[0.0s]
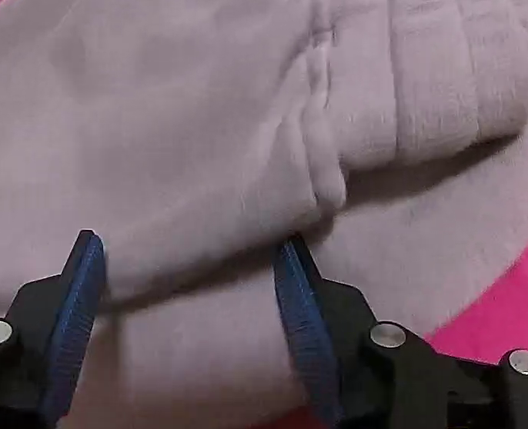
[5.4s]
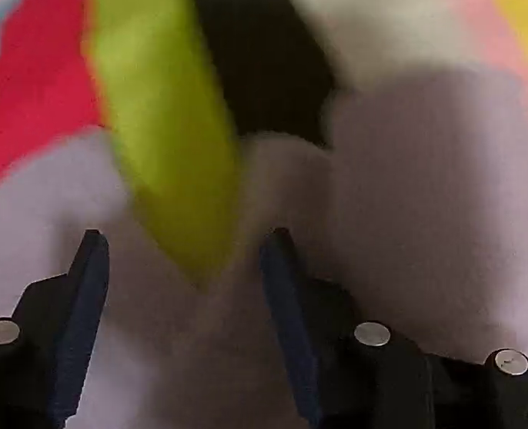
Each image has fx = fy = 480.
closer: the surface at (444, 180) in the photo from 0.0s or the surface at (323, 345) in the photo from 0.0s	the surface at (323, 345) in the photo from 0.0s
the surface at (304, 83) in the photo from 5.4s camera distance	176 mm
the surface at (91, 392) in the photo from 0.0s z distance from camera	142 mm
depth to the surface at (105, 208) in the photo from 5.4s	171 mm
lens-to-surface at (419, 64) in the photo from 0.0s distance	113 mm
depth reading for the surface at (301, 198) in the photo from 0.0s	110 mm
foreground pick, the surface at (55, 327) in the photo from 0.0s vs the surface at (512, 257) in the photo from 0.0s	the surface at (55, 327) in the photo from 0.0s
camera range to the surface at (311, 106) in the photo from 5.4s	173 mm
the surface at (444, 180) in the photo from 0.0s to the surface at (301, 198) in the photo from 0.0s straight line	42 mm
